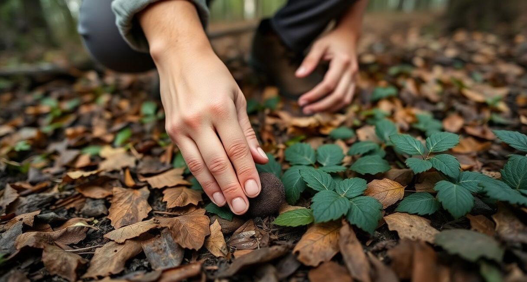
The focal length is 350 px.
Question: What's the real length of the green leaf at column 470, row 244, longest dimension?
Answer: Looks like 57 mm.

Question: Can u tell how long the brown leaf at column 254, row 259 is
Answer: around 68 mm

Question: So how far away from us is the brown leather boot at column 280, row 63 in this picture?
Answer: Close to 660 mm.

